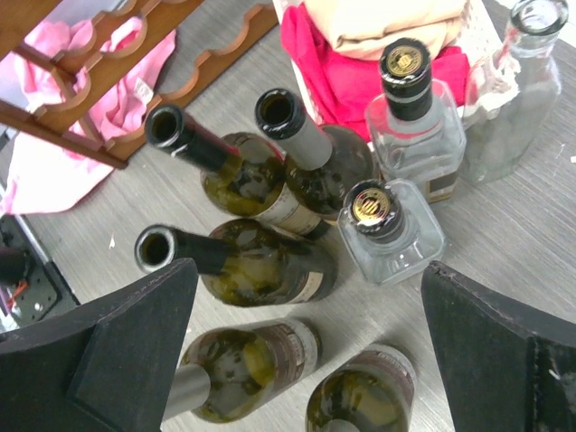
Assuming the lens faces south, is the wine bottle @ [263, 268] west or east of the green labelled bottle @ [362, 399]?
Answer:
east
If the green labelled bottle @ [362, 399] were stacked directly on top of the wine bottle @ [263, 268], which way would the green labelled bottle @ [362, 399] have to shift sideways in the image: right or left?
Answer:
left
